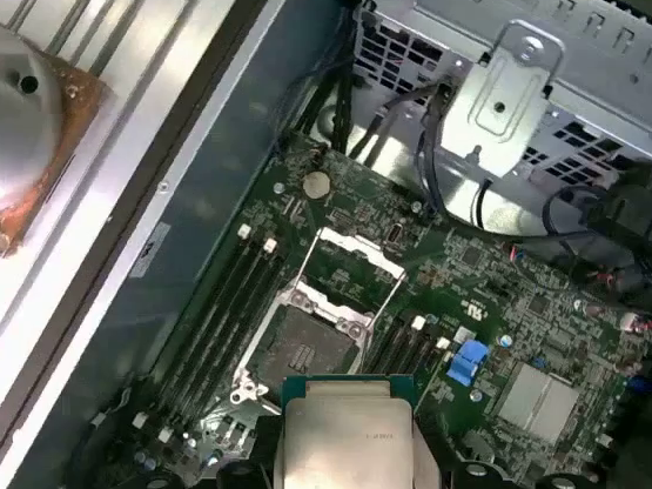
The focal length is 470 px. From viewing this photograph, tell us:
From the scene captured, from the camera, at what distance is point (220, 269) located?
33.5 centimetres

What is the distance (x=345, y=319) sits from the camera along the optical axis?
12.98 inches

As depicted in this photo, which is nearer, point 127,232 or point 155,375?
point 127,232

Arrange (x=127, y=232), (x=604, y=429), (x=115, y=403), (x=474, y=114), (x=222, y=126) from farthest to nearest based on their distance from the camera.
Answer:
(x=604, y=429) > (x=115, y=403) > (x=474, y=114) > (x=222, y=126) > (x=127, y=232)

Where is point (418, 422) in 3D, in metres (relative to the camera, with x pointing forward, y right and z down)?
(0.148, 0.030, 0.057)

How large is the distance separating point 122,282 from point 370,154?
0.223 m

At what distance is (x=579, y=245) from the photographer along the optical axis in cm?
33.7

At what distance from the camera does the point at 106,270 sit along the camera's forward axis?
189mm

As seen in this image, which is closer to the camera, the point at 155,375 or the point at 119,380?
the point at 119,380

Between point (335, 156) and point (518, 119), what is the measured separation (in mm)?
131

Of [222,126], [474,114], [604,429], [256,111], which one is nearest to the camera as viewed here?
[222,126]

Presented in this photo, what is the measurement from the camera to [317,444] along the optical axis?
0.149 meters

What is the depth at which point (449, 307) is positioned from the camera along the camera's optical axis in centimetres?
33.5

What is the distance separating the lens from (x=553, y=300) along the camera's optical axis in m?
0.336

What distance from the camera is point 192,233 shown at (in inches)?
10.09

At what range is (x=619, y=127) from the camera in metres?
0.265

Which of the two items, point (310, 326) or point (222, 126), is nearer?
point (222, 126)

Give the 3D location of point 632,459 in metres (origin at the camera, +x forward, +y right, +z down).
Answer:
(0.308, 0.205, 0.143)

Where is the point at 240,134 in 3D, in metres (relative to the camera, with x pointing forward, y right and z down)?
(0.242, -0.044, -0.057)

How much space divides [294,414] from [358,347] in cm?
18.1

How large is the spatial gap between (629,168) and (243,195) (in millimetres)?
244

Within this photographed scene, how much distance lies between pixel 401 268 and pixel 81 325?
0.216m

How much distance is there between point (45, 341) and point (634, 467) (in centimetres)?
35.4
